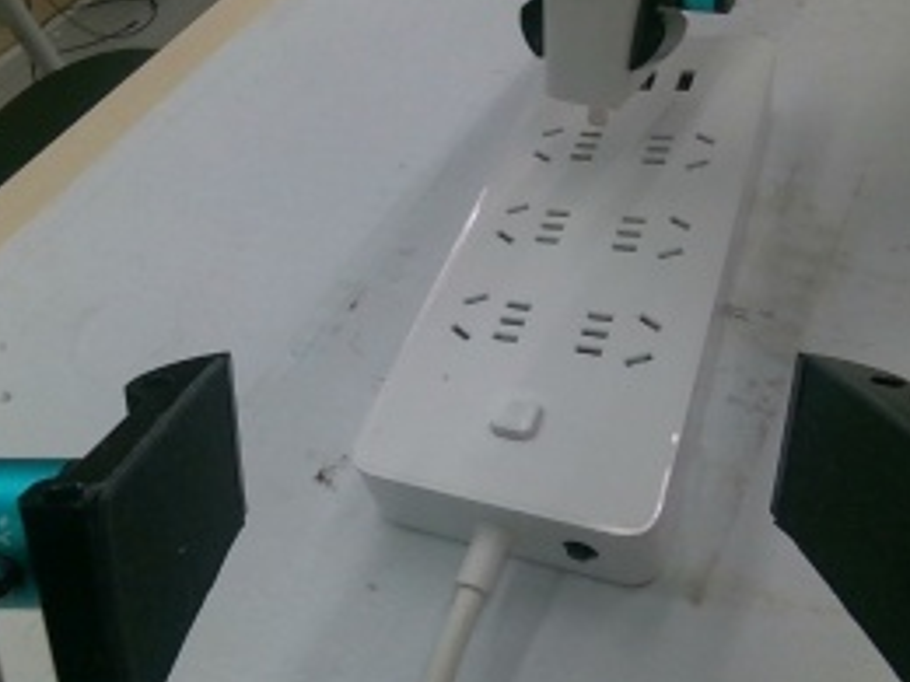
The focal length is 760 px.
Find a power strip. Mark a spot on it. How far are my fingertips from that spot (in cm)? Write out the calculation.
Where the fingertips would meet: pixel (506, 442), depth ~ 11.4 cm
Power strip: pixel (519, 438), depth ~ 20.3 cm
Forward = object depth - fingertip depth = 20.3 - 11.4 = 8.9 cm
Right of the fingertips ~ 1.1 cm
Down from the fingertips ~ 0.5 cm
Total distance = sqrt(forward**2 + right**2 + down**2) = sqrt(8.9**2 + 1.1**2 + 0.5**2) = 9.0 cm
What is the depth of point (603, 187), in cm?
25.7
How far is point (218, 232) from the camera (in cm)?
34.3
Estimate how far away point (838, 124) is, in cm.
29.1
